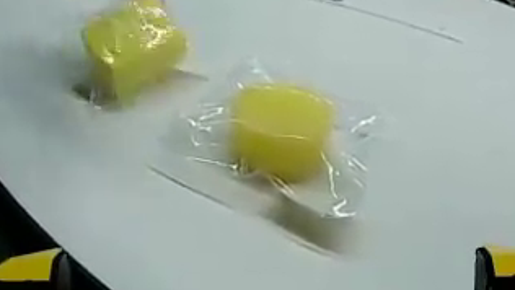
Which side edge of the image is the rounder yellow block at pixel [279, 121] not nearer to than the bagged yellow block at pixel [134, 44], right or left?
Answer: left
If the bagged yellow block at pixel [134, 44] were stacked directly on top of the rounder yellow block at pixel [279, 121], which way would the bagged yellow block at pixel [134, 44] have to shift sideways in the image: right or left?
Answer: right
